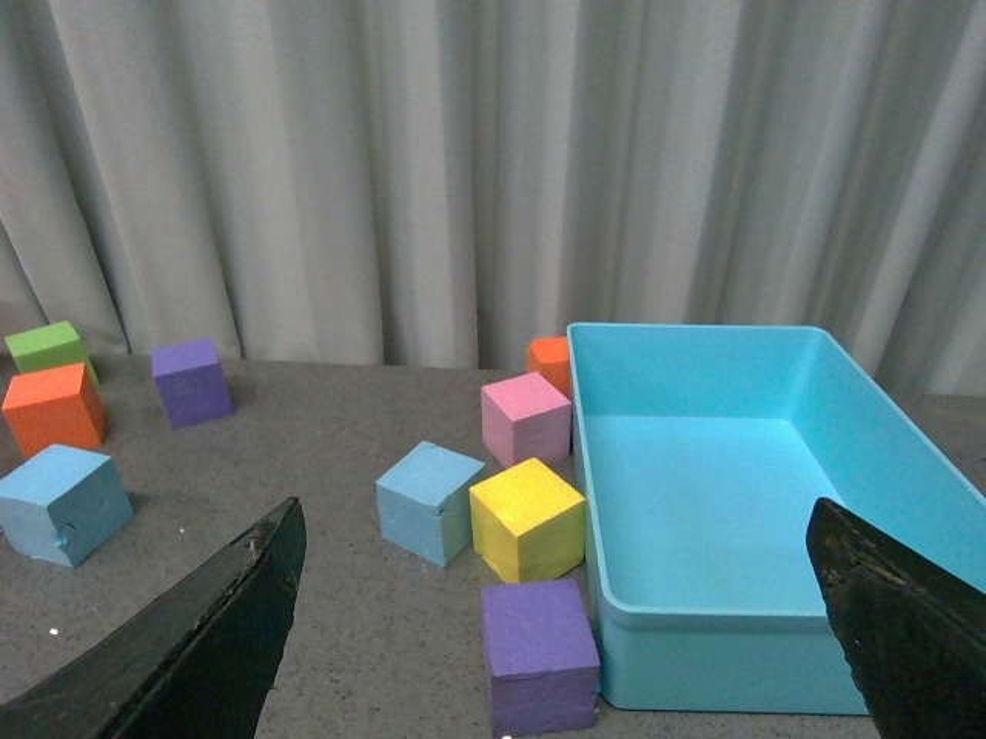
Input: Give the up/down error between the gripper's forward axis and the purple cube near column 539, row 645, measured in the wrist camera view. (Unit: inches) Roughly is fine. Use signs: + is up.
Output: -9
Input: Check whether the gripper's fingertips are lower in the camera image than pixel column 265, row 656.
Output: no
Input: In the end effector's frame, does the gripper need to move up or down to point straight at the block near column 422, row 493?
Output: down
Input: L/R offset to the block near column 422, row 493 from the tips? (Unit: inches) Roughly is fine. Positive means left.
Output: +2
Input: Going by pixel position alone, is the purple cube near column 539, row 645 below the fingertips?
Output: yes
